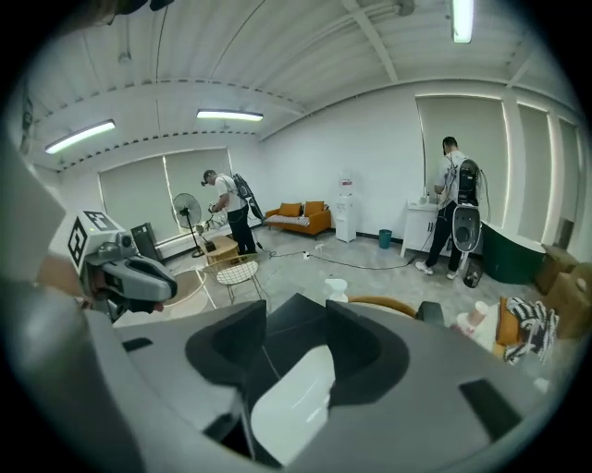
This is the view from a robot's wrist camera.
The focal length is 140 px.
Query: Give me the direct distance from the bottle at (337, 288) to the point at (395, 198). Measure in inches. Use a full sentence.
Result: The actual distance between the bottle at (337, 288) and the point at (395, 198) is close to 95.1 in.
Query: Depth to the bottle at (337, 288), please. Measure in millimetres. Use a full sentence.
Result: Looking through the camera, the bottle at (337, 288) is about 315 mm away.
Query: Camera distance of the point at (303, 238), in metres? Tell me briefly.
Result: The point at (303, 238) is at a depth of 2.912 m.
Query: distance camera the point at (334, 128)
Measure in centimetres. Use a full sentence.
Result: The camera sees the point at (334, 128) at a depth of 226.9 cm.
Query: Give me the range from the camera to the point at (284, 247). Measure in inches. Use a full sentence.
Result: In this image, the depth of the point at (284, 247) is roughly 105.1 in.
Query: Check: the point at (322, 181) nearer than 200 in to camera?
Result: yes
